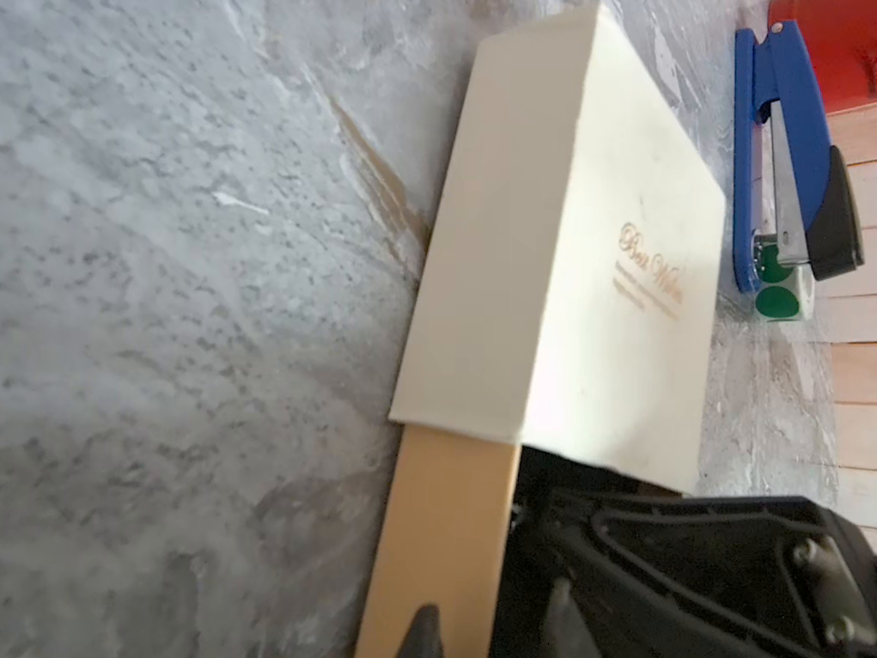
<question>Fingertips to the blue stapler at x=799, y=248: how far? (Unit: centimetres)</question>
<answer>29.3</answer>
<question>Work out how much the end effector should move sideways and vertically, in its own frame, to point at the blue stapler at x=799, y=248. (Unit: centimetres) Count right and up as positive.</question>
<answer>17.0, -3.6</answer>
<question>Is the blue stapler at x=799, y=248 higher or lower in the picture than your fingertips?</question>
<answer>higher</answer>
